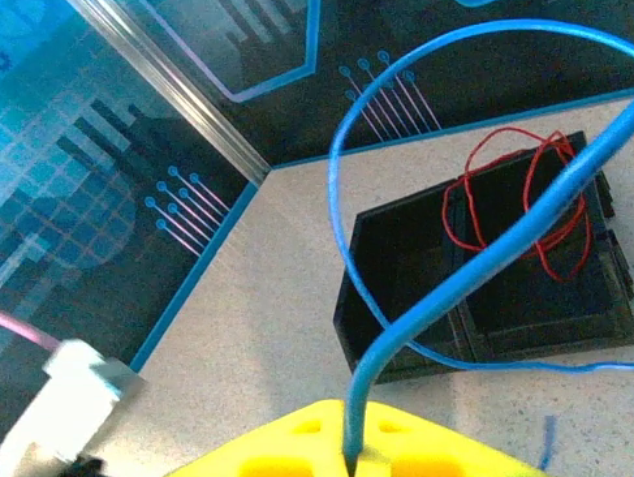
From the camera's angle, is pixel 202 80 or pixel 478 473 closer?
pixel 478 473

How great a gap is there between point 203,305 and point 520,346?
0.552 metres

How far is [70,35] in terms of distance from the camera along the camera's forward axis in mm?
828

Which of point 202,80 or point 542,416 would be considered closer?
point 542,416

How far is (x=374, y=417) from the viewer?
0.271 feet

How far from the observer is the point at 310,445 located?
74mm

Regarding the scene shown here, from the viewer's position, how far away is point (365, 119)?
31.31 inches

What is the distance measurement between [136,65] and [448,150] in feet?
1.847

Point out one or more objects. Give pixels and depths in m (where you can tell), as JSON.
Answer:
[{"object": "tray", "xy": [402, 273], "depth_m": 0.565}, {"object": "red cable", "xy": [470, 207]}]

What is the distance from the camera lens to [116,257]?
2.826ft

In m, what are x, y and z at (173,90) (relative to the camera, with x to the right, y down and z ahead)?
(-0.254, -0.264, 0.922)

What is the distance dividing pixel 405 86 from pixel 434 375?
1.368 feet

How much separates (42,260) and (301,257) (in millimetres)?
396

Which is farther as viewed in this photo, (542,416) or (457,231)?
(457,231)

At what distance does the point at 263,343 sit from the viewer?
0.657 m

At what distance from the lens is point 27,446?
0.821 feet

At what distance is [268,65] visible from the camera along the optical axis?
31.58 inches

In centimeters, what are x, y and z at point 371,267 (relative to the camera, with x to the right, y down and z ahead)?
(5.8, 3.1, 53.8)
